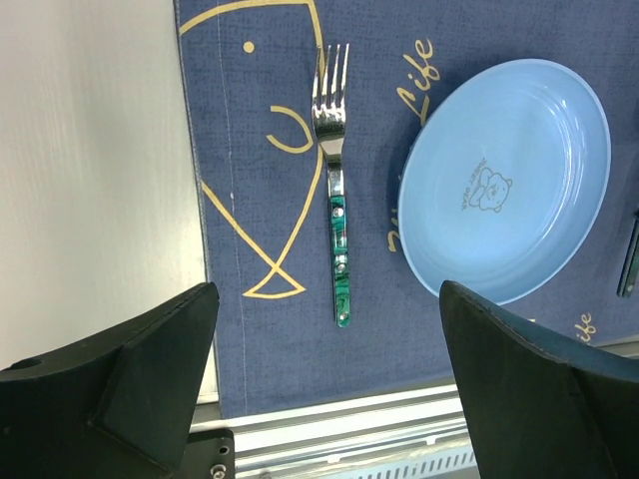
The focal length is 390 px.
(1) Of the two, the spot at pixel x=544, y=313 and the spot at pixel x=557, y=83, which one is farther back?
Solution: Checking the spot at pixel x=544, y=313 against the spot at pixel x=557, y=83, the farther from the camera turns out to be the spot at pixel x=544, y=313.
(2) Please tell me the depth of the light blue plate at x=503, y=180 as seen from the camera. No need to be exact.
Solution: The z-distance from the camera to the light blue plate at x=503, y=180 is 33 cm.
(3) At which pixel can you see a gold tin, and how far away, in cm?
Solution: I can't tell, because I don't see any gold tin.
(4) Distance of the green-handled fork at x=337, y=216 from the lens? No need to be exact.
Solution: Relative to the camera, the green-handled fork at x=337, y=216 sits at a depth of 29 cm.
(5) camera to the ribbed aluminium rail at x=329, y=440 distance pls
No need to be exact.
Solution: The distance between the lens and the ribbed aluminium rail at x=329, y=440 is 38 cm.
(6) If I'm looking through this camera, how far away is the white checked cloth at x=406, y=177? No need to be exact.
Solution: I don't see the white checked cloth anywhere in the frame.
